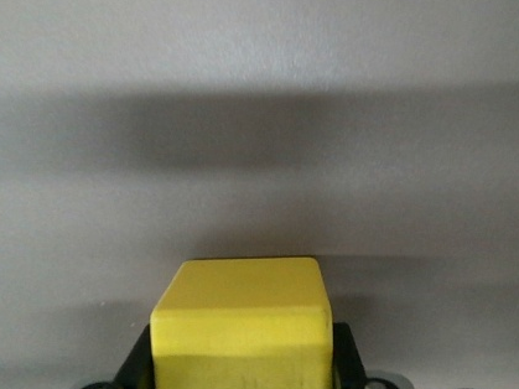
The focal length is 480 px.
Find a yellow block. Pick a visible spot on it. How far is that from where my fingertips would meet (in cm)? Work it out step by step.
Where the fingertips would meet: pixel (247, 346), depth ≈ 16.4 cm
Yellow block: pixel (242, 325), depth ≈ 13.2 cm
Forward = object depth − fingertip depth = 13.2 − 16.4 = -3.2 cm
Right of the fingertips ≈ 0.1 cm
Down from the fingertips ≈ -1.7 cm
Total distance = √(forward² + right² + down²) = √((-3.2)² + 0.1² + (-1.7)²) = 3.6 cm
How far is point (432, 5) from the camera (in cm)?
17.3
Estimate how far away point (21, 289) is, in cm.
18.0
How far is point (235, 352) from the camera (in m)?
0.13
